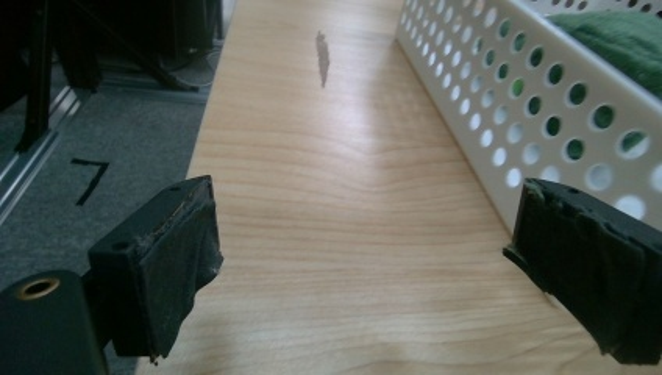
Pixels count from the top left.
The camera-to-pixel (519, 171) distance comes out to 160 millimetres.
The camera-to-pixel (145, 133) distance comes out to 1098 millimetres.
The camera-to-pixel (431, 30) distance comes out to 242 millimetres.
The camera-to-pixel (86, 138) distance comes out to 1035 millimetres.
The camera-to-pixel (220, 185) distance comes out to 156 millimetres.
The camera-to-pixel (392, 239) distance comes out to 153 millimetres.
